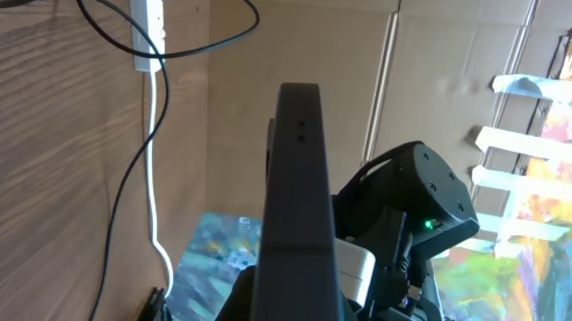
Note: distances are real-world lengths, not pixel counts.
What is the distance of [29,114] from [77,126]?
0.238ft

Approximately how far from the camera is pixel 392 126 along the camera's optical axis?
97.4cm

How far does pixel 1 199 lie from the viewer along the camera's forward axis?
0.961ft

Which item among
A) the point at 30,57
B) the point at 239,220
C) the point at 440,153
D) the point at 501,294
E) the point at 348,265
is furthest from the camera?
the point at 501,294

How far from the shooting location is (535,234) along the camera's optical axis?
1.103m

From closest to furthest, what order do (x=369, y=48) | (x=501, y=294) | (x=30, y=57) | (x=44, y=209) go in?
(x=30, y=57), (x=44, y=209), (x=369, y=48), (x=501, y=294)

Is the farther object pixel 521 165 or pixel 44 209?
pixel 521 165

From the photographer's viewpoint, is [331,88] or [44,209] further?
[331,88]

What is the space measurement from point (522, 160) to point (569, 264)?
15.89 inches

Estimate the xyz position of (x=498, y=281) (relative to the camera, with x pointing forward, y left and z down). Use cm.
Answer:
(117.2, -64.9, 36.9)

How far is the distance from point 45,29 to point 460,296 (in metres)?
1.274

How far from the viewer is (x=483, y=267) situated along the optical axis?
115.1 cm

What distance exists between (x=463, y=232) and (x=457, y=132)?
813mm

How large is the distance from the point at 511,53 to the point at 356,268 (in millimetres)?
943

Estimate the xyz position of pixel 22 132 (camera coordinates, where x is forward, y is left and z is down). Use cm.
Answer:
(30.8, 22.1, -2.3)

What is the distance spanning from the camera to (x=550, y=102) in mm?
942

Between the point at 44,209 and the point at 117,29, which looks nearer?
the point at 44,209

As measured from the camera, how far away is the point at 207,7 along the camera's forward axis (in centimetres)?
83.6

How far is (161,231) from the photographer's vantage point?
0.696 m

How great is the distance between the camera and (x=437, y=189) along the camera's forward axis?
23.2 cm

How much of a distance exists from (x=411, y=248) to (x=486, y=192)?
0.922 m

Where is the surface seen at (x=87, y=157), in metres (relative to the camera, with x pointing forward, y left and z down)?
(0.413, 0.221, -0.004)

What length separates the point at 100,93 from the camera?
0.422 m
